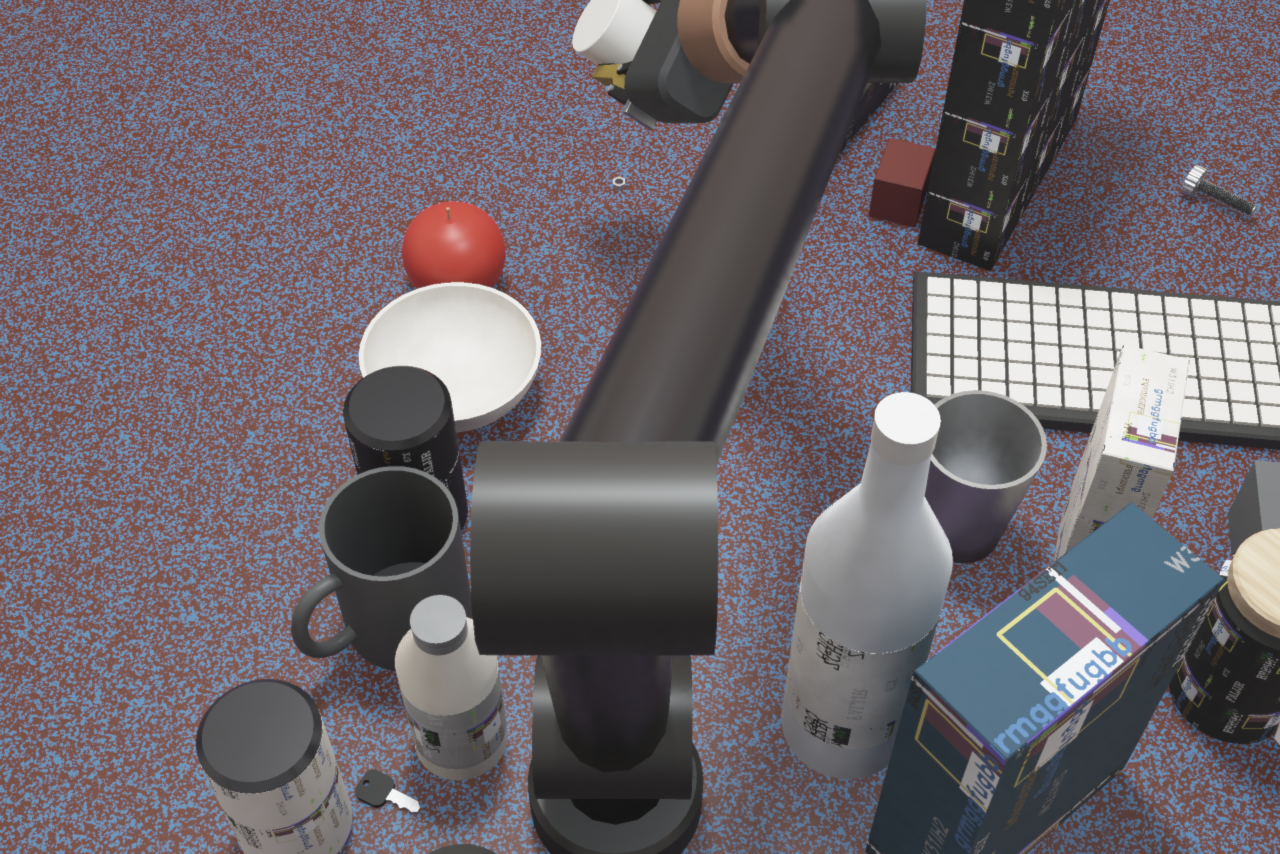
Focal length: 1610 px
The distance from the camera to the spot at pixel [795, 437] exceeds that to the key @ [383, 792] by 16.5 cm.
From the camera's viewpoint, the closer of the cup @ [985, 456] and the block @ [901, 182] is the cup.
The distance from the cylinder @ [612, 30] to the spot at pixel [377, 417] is 30.7 cm.
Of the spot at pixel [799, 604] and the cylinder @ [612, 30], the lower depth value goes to the spot at pixel [799, 604].
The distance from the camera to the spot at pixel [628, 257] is 121.8 cm.
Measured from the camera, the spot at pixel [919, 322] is 115.9 cm away.
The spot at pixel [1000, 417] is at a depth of 101.7 cm.
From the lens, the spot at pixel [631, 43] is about 107.1 cm away.
